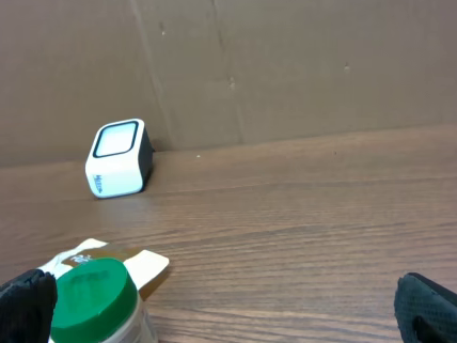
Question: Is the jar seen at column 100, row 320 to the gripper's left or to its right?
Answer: left

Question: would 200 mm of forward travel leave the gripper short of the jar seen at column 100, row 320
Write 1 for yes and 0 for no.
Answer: 0

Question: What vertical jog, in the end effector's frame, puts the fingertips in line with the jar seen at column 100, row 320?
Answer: down by 123 mm

